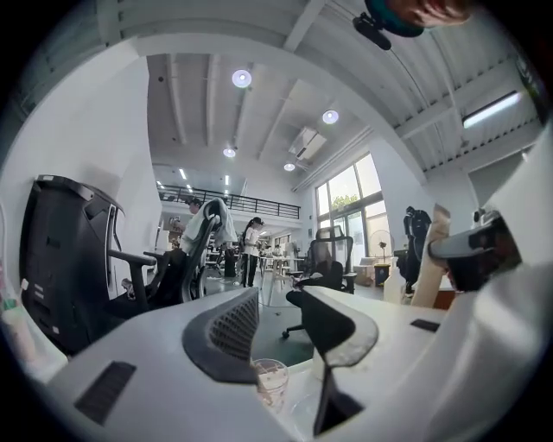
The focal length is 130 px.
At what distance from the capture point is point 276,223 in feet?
20.27

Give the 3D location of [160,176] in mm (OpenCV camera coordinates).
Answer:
(-5979, -2288, 5103)

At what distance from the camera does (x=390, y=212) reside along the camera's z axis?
2.99 metres

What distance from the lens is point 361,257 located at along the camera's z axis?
152.06 inches

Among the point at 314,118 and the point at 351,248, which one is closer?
the point at 351,248

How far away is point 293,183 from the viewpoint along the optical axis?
7.01 m

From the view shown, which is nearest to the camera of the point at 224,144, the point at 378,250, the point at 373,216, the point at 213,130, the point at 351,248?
the point at 351,248

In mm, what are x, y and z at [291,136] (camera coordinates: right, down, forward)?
(598, -3654, 5021)

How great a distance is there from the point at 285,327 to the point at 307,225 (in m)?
5.18

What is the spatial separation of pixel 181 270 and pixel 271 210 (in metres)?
5.72

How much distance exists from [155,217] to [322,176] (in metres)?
6.33

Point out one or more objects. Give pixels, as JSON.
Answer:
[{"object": "clear cup", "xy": [270, 380]}]

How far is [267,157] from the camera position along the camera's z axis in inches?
244.77

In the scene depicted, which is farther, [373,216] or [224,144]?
[224,144]

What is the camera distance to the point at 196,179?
5820 millimetres

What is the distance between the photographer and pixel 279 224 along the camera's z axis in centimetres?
620.4

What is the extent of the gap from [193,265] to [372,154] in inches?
209.55

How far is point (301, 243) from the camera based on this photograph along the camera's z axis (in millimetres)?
6154
